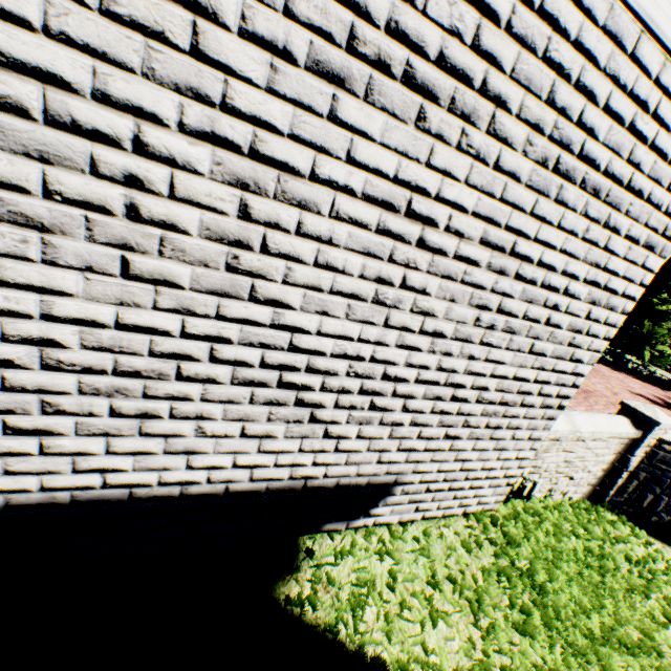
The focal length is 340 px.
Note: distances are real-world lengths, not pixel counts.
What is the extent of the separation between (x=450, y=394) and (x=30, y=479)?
2.41m

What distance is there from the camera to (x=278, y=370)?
180 cm

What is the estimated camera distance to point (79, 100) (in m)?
1.08

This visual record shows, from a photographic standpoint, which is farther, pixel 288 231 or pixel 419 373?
pixel 419 373

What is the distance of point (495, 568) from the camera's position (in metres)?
2.83

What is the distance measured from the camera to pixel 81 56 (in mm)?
1041

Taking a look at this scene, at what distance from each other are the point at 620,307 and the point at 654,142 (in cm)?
117

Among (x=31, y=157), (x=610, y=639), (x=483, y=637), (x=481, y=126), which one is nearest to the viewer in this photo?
(x=31, y=157)

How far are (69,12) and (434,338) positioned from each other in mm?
2026

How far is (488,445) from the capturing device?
112 inches

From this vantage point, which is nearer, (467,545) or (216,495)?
(216,495)

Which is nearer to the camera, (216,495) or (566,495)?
(216,495)

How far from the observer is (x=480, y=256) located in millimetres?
1923

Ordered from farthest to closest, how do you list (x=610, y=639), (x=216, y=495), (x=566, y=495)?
(x=566, y=495), (x=610, y=639), (x=216, y=495)

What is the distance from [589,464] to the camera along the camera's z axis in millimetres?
4039

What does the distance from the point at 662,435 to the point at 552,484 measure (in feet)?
5.26

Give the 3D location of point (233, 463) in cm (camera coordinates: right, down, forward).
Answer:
(-60, 76, 198)

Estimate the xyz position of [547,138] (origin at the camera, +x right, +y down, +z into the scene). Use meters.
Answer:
(1.10, -1.01, 1.73)

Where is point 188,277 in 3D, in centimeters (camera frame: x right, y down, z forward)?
(-63, -25, 144)

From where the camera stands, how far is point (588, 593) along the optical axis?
10.1 feet

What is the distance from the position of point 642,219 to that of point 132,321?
3.12 m

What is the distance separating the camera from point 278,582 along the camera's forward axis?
2.28m

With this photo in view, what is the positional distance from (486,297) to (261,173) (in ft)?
4.91
